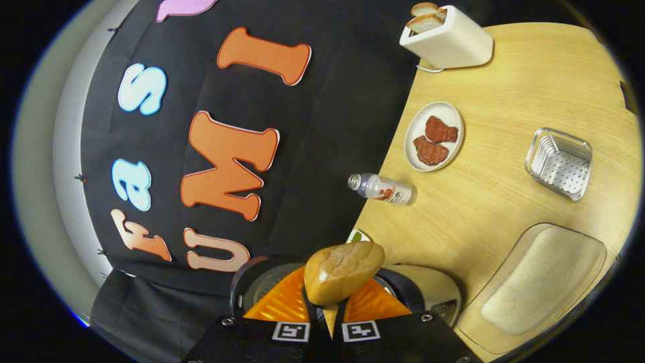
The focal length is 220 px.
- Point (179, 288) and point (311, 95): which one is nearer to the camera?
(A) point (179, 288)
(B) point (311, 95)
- (B)
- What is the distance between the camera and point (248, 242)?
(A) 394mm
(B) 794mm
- (B)
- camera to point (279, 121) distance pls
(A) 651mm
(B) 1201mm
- (A)
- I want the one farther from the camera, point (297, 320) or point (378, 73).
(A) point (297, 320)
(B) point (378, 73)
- (B)
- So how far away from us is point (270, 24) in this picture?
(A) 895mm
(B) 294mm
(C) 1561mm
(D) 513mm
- (D)
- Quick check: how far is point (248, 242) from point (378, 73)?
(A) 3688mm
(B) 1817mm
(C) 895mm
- (C)
